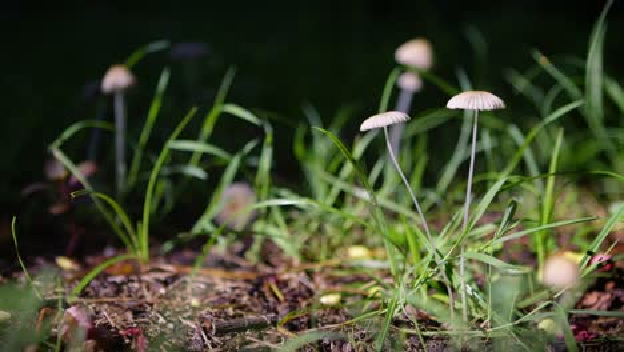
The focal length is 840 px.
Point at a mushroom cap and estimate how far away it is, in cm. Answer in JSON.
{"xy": [475, 102], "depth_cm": 25.0}
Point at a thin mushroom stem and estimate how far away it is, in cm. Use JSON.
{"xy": [468, 210], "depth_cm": 28.1}
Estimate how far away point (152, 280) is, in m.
0.32
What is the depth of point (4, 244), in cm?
33.3
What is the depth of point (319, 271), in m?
0.34
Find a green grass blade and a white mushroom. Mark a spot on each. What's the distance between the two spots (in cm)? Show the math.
Green grass blade: at (154, 184), depth ≈ 34.3 cm
White mushroom: at (471, 104), depth ≈ 25.0 cm
Gap across the image ≈ 11.5 cm
Depth gap = 34.3 - 25.0 = 9.3 cm
Total distance = √(gap across the image² + depth gap²) = √(11.5² + 9.3²) = 14.8 cm
